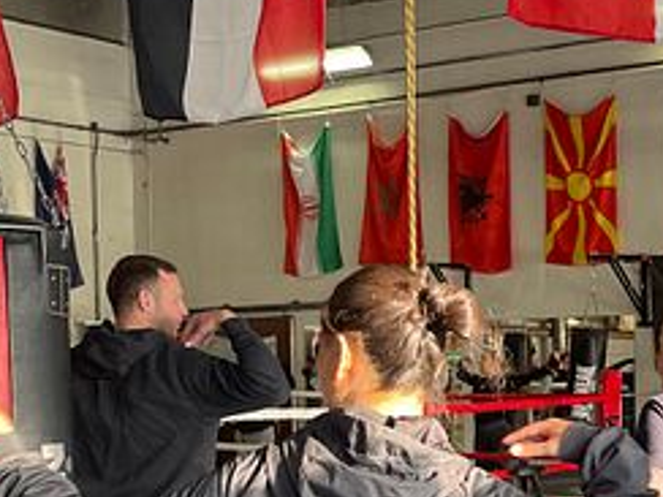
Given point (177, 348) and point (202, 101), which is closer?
point (177, 348)

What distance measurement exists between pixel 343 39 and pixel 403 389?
13183 millimetres

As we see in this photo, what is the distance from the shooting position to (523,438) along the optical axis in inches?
79.8

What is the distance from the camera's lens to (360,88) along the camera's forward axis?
48.4 ft

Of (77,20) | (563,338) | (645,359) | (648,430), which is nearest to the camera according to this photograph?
(648,430)

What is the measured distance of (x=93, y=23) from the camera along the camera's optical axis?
625 inches

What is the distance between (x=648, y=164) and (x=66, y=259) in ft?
33.1

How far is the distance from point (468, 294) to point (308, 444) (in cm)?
34

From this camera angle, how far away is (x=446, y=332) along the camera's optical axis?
2054 mm

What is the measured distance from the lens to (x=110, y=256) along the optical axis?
53.6 feet

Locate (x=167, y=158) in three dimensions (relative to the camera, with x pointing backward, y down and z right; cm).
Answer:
(-1645, -99, -178)

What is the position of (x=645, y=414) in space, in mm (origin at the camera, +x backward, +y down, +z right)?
(-3462, 412, 776)

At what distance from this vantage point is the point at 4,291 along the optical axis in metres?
2.75

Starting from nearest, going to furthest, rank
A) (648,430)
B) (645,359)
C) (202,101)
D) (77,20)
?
1. (648,430)
2. (202,101)
3. (645,359)
4. (77,20)

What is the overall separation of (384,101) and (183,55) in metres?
9.86

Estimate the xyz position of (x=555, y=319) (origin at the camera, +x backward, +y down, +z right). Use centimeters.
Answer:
(-1310, 65, 207)

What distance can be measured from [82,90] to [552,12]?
1230cm

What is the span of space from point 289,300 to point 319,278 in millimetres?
531

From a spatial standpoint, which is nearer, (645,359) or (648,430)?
(648,430)

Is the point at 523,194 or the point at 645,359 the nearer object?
the point at 645,359

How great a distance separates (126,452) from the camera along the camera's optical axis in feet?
11.8

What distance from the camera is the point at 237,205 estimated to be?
15662mm

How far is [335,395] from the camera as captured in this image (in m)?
1.97
